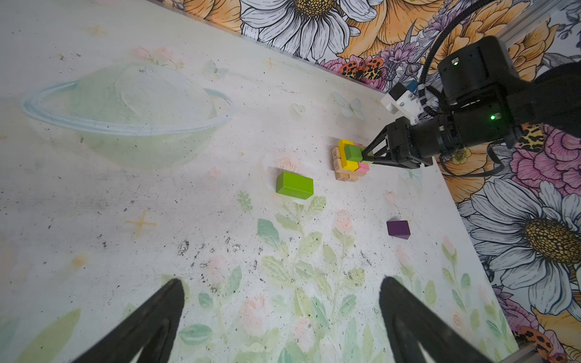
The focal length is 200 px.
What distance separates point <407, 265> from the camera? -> It's about 429 millimeters away.
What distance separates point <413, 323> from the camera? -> It's about 74 millimeters away.
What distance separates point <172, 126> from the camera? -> It's about 331 millimeters away.
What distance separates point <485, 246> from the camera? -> It's about 604 millimeters away.
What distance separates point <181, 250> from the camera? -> It's about 268 millimeters away.
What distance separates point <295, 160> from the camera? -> It's about 413 millimeters away.
